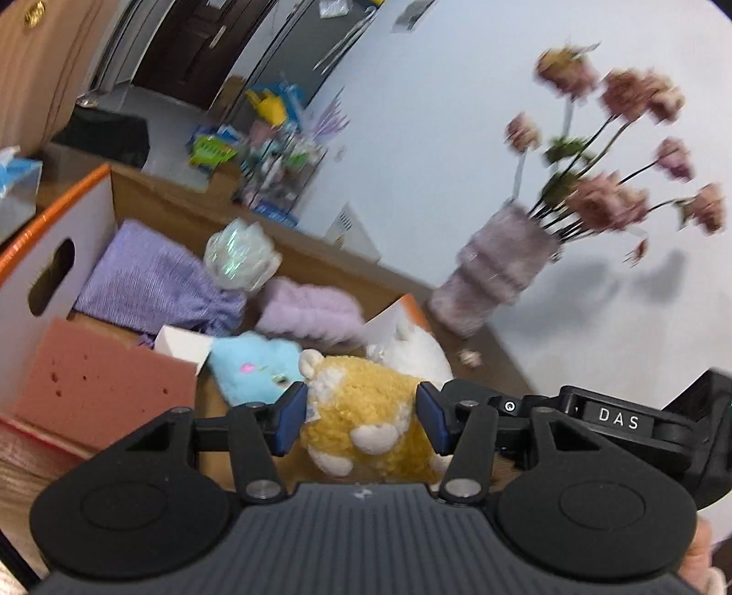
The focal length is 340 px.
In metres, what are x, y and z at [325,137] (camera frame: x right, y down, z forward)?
(-0.231, -1.008, 1.875)

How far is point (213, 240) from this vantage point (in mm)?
245

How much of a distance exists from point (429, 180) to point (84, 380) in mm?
1122

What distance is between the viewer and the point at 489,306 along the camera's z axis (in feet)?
1.820

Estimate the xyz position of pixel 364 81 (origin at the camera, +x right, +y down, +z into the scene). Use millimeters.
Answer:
(0, -1350, 1745)

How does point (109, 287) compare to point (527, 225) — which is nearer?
point (109, 287)

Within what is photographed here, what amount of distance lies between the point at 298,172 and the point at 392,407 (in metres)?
1.907

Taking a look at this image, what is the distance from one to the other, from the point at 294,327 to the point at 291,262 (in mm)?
64

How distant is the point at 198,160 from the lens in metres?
2.122

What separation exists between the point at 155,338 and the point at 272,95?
2481 mm

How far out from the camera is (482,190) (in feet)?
2.943

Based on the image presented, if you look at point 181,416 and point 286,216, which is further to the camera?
point 286,216

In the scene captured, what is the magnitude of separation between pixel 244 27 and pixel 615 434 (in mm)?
4601

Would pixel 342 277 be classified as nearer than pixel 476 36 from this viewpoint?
Yes

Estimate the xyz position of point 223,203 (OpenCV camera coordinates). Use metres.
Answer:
(-0.194, -0.142, 0.431)

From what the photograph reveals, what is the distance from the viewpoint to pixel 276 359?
0.745ft

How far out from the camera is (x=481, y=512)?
0.168 feet

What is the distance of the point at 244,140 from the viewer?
2256 mm

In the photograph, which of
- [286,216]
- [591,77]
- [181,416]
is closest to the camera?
[181,416]

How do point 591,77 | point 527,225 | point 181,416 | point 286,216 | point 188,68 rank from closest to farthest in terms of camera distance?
1. point 181,416
2. point 591,77
3. point 527,225
4. point 286,216
5. point 188,68

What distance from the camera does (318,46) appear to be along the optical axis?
210.0cm

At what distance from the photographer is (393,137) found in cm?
132.9

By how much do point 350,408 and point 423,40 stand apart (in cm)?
187.9
